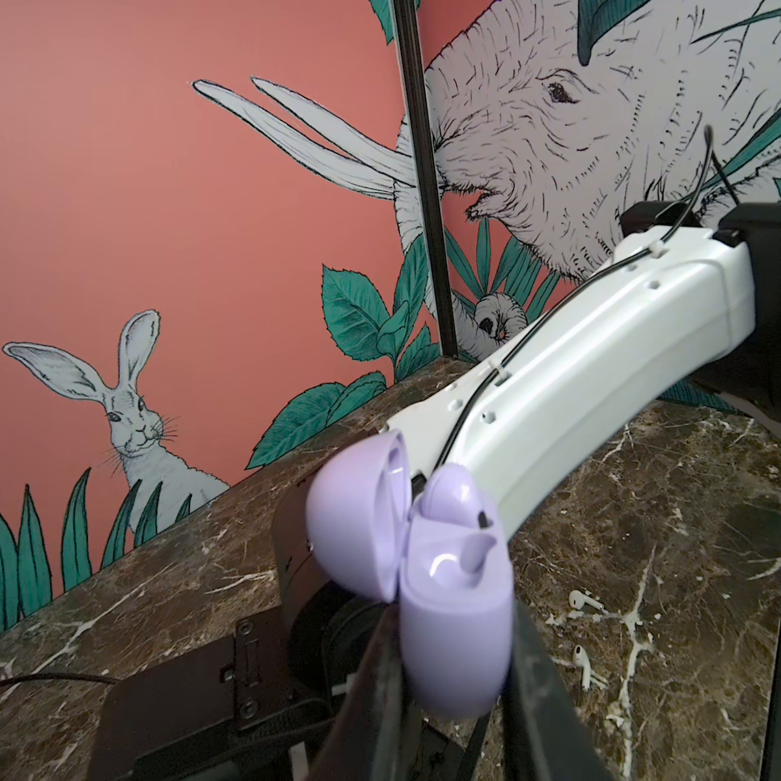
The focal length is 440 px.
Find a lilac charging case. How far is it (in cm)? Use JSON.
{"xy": [464, 600], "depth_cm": 7.0}
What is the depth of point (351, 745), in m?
0.062
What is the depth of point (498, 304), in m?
1.021
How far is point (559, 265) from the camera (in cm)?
88.7
